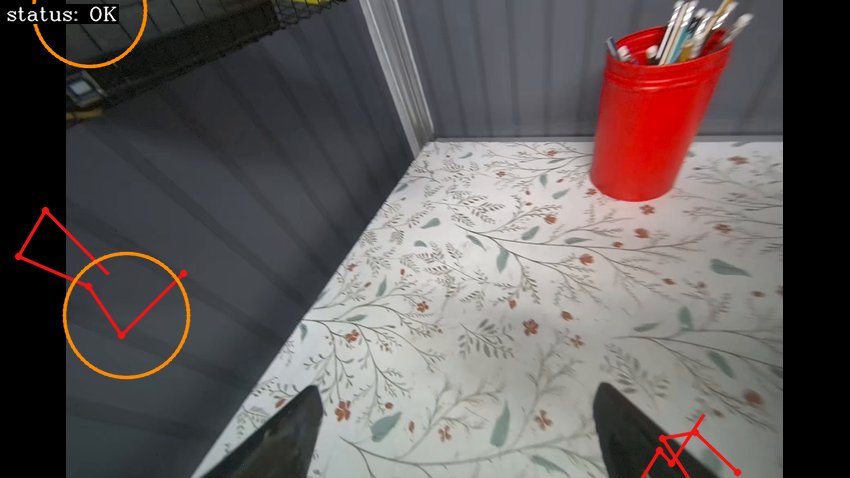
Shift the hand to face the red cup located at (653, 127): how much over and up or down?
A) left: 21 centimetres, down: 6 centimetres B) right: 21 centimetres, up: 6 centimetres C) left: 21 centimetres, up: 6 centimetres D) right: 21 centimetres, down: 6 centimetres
B

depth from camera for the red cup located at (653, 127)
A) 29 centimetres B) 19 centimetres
A

